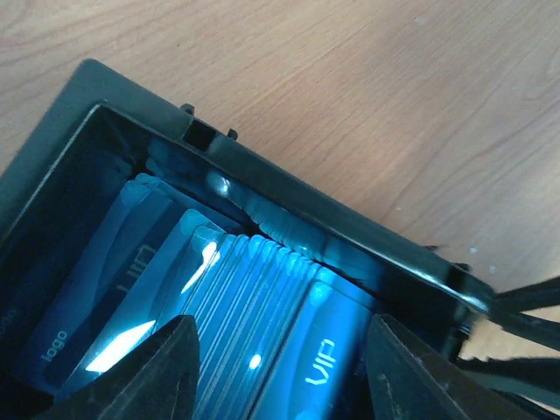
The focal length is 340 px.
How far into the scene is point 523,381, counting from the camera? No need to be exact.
approx. 14 centimetres
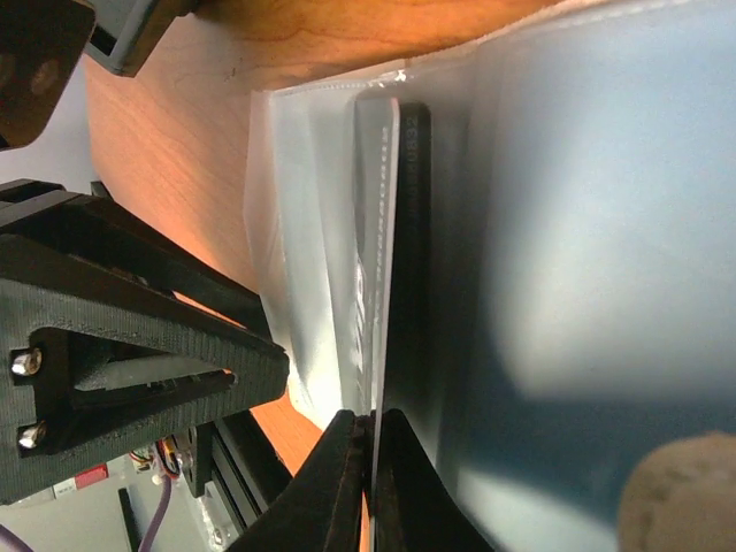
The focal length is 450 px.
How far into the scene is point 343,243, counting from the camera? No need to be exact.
approx. 12 centimetres
